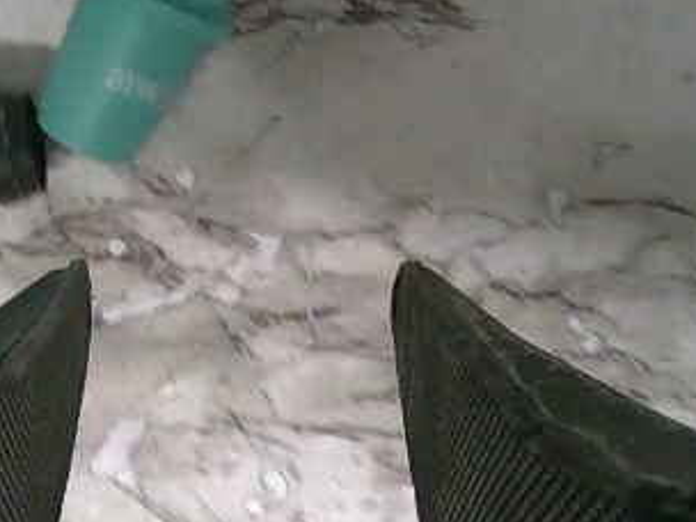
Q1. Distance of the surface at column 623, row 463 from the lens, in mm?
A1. ~75mm

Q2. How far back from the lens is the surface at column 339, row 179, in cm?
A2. ~21.0cm

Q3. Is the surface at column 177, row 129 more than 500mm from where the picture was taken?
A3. no

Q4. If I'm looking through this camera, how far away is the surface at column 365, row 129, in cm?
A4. ~20.9cm

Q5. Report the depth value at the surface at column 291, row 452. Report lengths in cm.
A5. ~21.8cm

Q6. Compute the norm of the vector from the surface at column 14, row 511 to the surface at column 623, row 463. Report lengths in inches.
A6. ~2.7in

